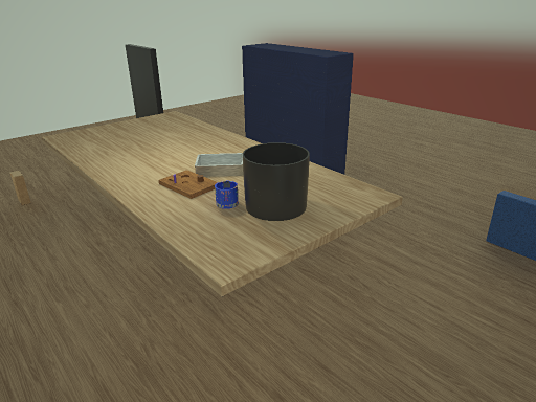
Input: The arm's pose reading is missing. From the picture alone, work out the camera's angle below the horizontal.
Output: 26 degrees
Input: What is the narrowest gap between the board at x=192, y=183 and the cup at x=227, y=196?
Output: 74 millimetres
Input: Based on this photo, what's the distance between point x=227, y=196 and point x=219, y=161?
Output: 357 millimetres
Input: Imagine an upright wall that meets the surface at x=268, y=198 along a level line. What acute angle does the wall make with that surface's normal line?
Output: 88 degrees
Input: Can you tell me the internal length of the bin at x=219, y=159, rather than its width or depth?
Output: 150 millimetres
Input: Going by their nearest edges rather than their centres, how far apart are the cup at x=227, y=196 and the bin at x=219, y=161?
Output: 177 millimetres
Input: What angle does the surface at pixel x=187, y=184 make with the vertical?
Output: 89 degrees
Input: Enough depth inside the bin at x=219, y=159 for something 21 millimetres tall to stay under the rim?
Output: yep
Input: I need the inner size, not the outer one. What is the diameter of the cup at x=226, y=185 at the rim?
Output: 59 millimetres
